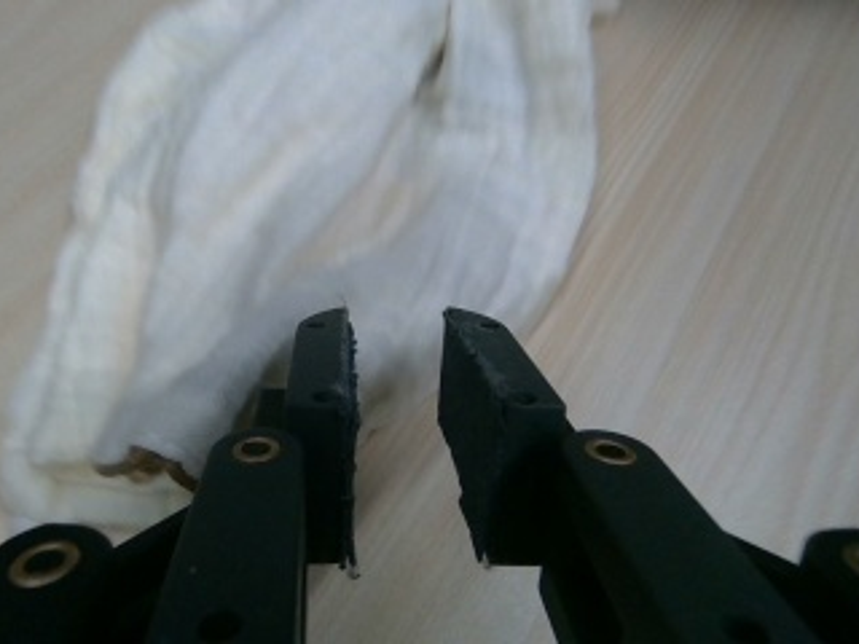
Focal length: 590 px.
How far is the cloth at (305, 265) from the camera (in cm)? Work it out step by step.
Actual span ≈ 15.7 cm
Endpoints: (57, 265), (567, 265)
Span in the image = 567 − 57 = 510 px
Distance = focal length × actual span / span in the image = 590 × 15.7 / 510 = 18.2 cm
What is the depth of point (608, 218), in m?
0.188
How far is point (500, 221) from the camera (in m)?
0.180
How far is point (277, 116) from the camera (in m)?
0.193
